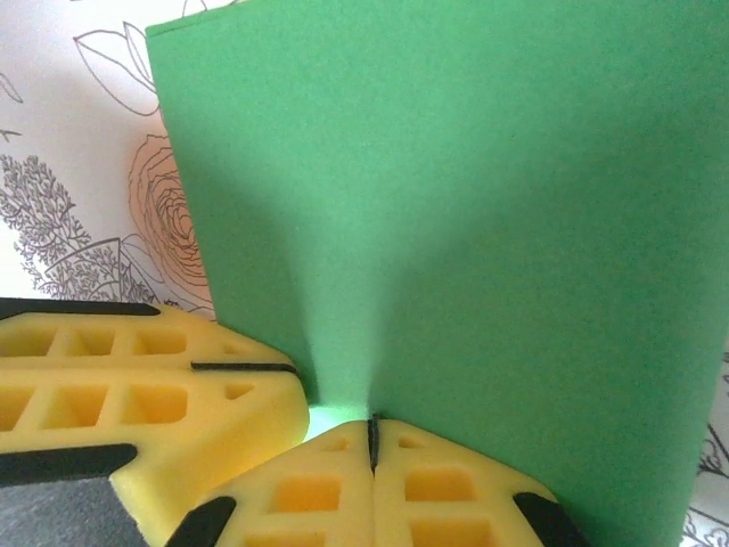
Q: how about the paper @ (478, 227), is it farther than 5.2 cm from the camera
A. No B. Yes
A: B. Yes
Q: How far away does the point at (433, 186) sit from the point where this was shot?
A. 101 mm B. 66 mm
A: B. 66 mm
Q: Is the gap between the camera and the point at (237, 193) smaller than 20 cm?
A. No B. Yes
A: B. Yes
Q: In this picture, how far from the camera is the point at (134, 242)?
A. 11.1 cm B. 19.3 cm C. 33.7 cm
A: A. 11.1 cm
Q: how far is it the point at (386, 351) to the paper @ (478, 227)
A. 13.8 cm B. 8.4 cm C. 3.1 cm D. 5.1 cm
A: C. 3.1 cm
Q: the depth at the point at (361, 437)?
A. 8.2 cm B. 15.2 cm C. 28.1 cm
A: A. 8.2 cm
